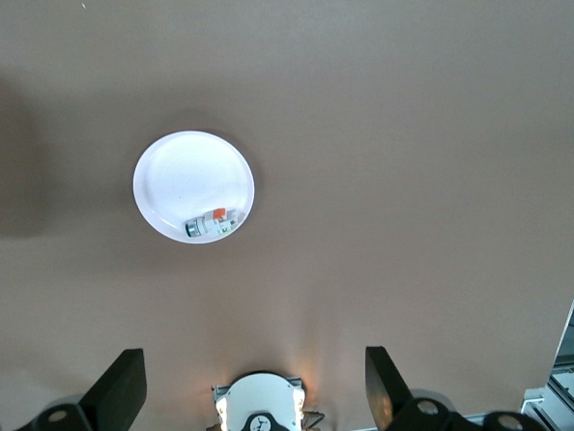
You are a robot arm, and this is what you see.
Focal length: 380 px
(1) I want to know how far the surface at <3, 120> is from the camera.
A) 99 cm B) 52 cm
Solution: B
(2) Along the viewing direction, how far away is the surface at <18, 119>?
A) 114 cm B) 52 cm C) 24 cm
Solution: B
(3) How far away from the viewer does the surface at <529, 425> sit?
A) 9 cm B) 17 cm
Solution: A
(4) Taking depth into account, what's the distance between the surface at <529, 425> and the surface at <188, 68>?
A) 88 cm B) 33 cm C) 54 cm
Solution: C
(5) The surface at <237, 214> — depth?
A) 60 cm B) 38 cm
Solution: A
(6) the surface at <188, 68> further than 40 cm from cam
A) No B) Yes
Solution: B
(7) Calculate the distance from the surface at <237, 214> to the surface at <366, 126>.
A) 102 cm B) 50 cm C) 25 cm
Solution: C
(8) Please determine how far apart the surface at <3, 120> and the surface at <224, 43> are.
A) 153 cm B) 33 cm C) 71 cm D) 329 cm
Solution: B
